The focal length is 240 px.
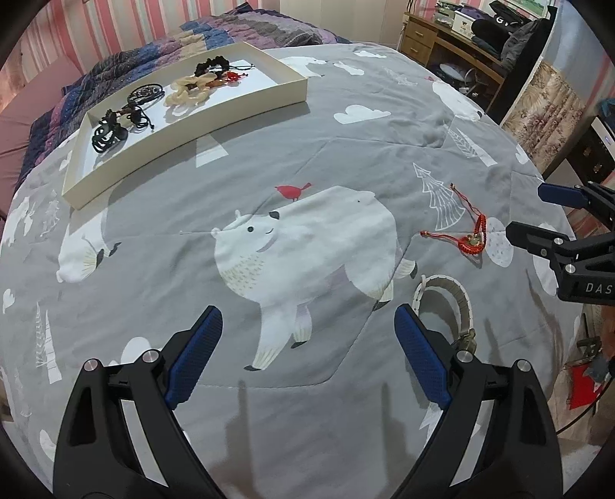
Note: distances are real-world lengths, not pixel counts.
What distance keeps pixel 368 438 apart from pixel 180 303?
0.554 feet

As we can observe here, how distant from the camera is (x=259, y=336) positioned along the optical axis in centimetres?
15.2

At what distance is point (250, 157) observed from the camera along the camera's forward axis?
0.22 meters

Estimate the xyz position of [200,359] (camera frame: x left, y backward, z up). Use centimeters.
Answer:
(4.5, -8.4, -4.8)

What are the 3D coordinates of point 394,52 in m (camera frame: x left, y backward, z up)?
(-0.212, -0.407, 0.469)

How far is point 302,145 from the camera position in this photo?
231 mm

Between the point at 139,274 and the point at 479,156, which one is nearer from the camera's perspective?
the point at 139,274

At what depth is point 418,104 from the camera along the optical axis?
289 millimetres

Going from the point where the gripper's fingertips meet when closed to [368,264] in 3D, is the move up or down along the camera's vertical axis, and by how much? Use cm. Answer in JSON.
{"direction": "up", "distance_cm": 2.0}

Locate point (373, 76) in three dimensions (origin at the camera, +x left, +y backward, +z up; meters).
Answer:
(-0.110, -0.315, 0.283)

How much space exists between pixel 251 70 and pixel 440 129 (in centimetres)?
31.1

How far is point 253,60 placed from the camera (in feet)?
1.04

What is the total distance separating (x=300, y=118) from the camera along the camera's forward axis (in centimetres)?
25.2

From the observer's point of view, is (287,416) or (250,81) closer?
(287,416)

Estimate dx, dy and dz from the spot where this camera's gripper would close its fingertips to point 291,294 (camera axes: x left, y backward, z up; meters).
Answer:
(0.011, -0.035, 0.000)

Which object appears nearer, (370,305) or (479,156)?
(370,305)

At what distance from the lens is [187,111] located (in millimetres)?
257

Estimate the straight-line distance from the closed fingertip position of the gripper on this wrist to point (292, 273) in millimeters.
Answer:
45

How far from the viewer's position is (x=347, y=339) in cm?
15.5

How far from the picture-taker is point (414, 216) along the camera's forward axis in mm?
200

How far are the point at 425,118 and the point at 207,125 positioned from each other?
28.8 centimetres

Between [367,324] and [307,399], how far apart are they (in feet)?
0.22

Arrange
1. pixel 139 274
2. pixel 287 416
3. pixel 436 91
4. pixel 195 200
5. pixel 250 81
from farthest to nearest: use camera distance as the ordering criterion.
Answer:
1. pixel 436 91
2. pixel 250 81
3. pixel 195 200
4. pixel 139 274
5. pixel 287 416

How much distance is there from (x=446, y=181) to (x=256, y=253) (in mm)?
212

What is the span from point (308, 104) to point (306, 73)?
10.0cm

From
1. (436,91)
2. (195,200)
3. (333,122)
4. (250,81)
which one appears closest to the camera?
(195,200)

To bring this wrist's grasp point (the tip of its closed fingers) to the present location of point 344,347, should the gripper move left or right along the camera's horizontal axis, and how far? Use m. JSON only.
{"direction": "right", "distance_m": 0.026}
